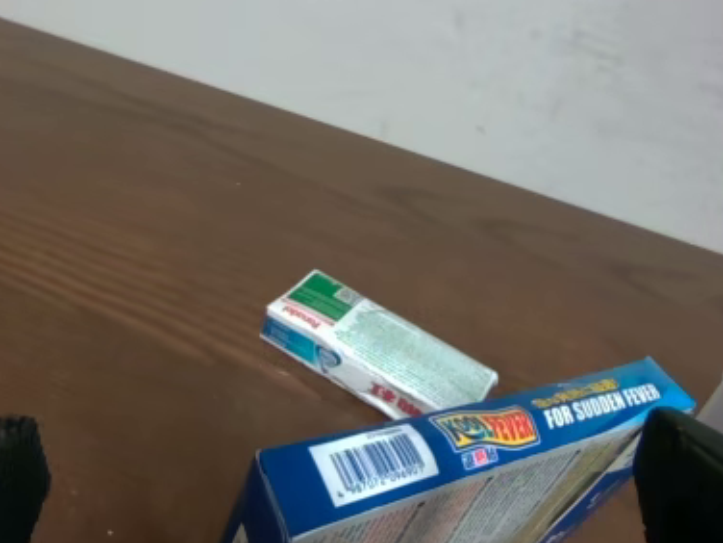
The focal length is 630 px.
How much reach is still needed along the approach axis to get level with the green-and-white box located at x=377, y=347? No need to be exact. Roughly 194 millimetres.
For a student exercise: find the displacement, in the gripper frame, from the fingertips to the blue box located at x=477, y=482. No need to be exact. 45 millimetres right, 77 millimetres down, 60 millimetres forward.
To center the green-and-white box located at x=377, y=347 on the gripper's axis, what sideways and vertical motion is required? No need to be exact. 27 millimetres right, 130 millimetres down.
